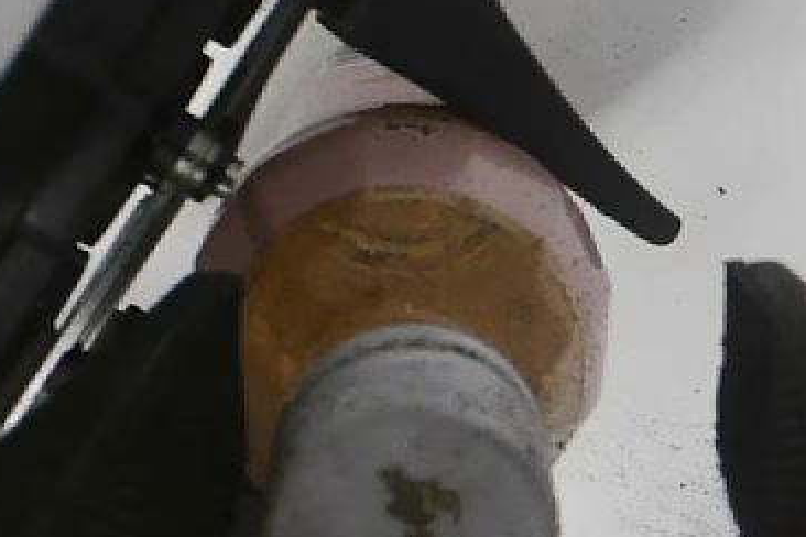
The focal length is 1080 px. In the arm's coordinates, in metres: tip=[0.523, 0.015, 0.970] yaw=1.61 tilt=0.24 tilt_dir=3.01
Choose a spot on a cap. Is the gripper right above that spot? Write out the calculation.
Cap: pixel (415, 518)
Spot straight below the gripper: (490, 351)
Error right in the image ≈ -0.008 m
Error up in the image ≈ -0.005 m
Image right, in the arm's axes = (cos(yaw), sin(yaw)) = (cos(1.61), sin(1.61)) = (-0.039, 0.999)
Image up, in the arm's axes = (-sin(yaw), cos(yaw)) = (-0.999, -0.039)
Move = error right × image right + error up × image up = -0.008 × (-0.039, 0.999) + (-0.005) × (-0.999, -0.039) = (0.005, -0.008) m
Target = tip + move = (0.523, 0.015) + (0.005, -0.008) = (0.528, 0.007) m
Length of the move = √(0.005² + (-0.008)²) = 0.009 m
Lined up (within 0.02 m)? 0.009 < 0.02, so yes
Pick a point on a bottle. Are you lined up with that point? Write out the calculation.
Bottle: pixel (423, 274)
Spot straight below the gripper: (490, 351)
Error right in the image ≈ -0.008 m
Error up in the image ≈ 0.005 m
Image right, in the arm's axes = (cos(yaw), sin(yaw)) = (cos(1.61), sin(1.61)) = (-0.039, 0.999)
Image up, in the arm's axes = (-sin(yaw), cos(yaw)) = (-0.999, -0.039)
Move = error right × image right + error up × image up = -0.008 × (-0.039, 0.999) + 0.005 × (-0.999, -0.039) = (-0.005, -0.008) m
Target = tip + move = (0.523, 0.015) + (-0.005, -0.008) = (0.518, 0.007) m
Length of the move = √((-0.005)² + (-0.008)²) = 0.009 m
Lined up (within 0.02 m)? 0.009 < 0.02, so yes
